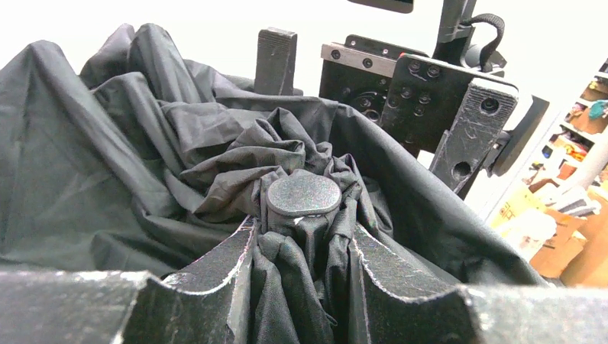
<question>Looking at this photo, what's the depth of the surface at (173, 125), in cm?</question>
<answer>Roughly 18.8 cm.</answer>
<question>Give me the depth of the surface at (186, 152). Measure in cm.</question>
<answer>Roughly 18.0 cm.</answer>
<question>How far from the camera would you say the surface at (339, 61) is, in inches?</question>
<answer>Roughly 7.6 in.</answer>
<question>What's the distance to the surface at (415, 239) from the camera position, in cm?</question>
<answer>Roughly 16.2 cm.</answer>
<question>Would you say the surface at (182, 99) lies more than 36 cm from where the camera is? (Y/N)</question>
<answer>N.</answer>
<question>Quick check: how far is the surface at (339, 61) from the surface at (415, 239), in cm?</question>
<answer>Roughly 10.8 cm.</answer>
